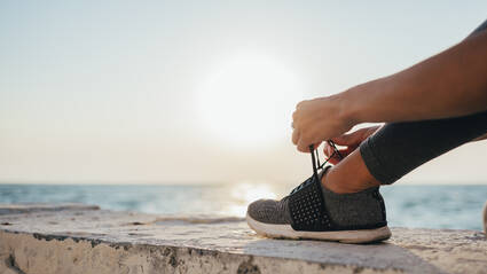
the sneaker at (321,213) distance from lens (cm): 88.2
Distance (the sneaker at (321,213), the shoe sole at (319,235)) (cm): 4.1
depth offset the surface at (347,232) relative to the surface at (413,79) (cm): 21.3
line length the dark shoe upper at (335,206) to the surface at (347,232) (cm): 5.1
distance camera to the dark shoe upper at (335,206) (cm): 87.0
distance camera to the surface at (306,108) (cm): 79.2
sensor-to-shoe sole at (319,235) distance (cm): 88.4
